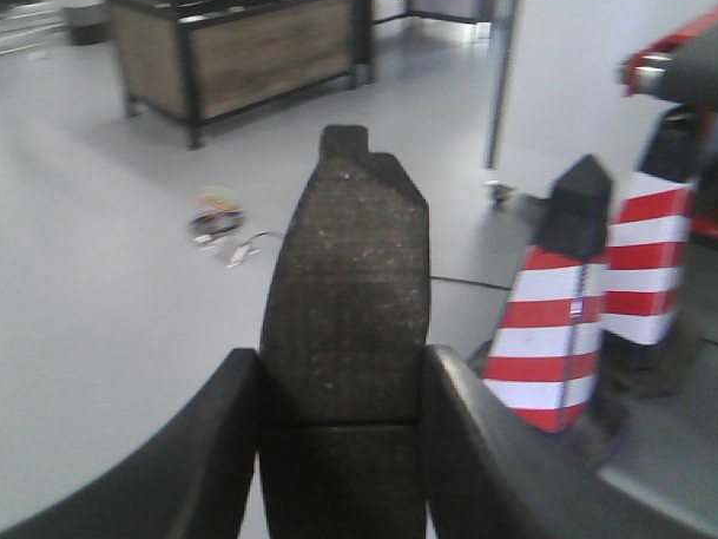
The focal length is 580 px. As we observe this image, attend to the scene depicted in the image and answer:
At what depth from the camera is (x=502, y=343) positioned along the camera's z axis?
4.039 feet

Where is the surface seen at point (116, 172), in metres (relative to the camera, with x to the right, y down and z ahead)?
(-1.058, -0.422, 2.500)

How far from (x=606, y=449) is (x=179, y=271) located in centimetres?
132.5

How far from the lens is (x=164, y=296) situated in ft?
5.879

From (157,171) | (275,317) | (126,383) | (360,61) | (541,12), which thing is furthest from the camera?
(360,61)

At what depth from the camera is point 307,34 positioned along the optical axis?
2.864 metres

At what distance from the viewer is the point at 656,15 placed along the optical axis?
1.508 metres

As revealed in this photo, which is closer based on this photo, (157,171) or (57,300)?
(57,300)

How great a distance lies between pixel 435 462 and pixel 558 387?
3.804ft

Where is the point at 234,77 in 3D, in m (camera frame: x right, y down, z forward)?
(-0.582, -0.896, 2.662)

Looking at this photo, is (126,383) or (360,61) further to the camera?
(360,61)

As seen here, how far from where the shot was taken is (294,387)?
11.4cm

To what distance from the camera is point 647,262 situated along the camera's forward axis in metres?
1.365

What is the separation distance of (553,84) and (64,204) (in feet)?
6.109

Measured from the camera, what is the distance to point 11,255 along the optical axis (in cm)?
200.3

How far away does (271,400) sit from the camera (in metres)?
0.115

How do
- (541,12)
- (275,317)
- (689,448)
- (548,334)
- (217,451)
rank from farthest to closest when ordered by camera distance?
(541,12) → (689,448) → (548,334) → (275,317) → (217,451)

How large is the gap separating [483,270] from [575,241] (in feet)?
2.710

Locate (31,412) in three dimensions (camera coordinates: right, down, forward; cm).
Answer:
(-80.5, 35.0, 143.7)

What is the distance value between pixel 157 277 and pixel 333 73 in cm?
174.1

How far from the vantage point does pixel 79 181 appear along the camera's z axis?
8.022 ft

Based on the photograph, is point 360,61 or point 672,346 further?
point 360,61

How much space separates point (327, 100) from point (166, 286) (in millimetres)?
1691
